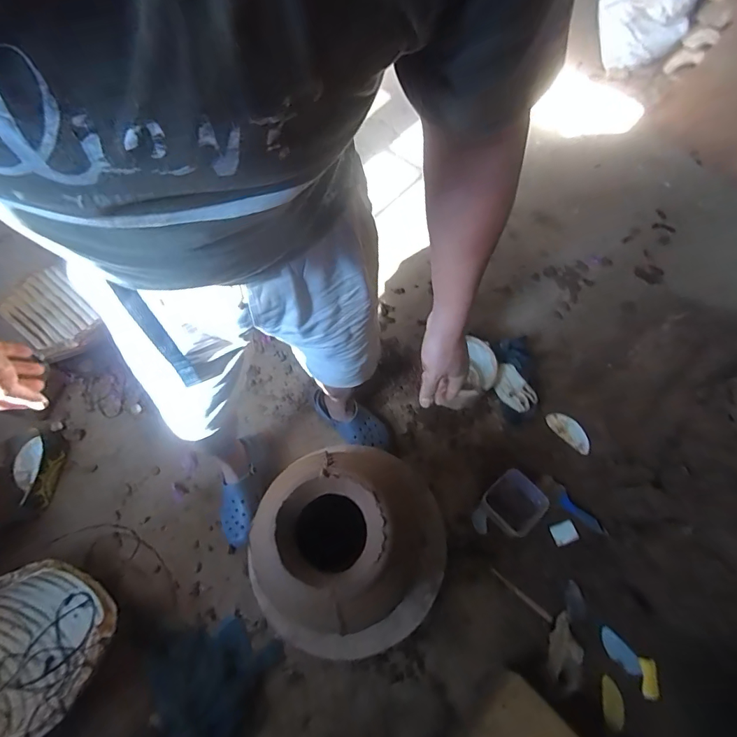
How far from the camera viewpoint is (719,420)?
3.713ft

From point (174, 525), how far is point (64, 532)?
29.0 cm

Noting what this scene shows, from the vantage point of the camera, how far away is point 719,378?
3.922 feet

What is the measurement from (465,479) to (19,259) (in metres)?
1.490

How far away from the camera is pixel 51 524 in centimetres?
115.5

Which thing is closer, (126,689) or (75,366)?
(126,689)

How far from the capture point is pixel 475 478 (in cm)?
118.0

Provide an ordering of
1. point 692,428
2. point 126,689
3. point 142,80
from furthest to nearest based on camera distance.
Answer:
point 692,428 > point 126,689 > point 142,80

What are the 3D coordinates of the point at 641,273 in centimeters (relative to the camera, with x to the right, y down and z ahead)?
(90.9, -31.8, 143.5)

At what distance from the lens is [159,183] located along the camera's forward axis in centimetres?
22.9

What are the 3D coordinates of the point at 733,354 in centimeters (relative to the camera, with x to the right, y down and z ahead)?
(110.7, -4.3, 130.6)

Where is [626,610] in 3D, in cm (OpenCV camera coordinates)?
(61.0, 57.2, 102.1)

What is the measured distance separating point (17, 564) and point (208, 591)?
1.608 feet

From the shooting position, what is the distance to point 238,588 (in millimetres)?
1084

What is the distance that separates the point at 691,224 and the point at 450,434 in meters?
1.261

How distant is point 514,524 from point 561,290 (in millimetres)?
773

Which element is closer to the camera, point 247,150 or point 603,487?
point 247,150

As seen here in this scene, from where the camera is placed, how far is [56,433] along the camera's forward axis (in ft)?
4.123

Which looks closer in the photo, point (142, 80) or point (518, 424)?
point (142, 80)

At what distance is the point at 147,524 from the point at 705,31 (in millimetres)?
2460

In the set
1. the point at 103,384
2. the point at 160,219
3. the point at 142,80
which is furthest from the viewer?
the point at 103,384

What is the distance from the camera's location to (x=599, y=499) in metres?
1.117

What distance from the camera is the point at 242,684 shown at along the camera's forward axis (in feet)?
3.286
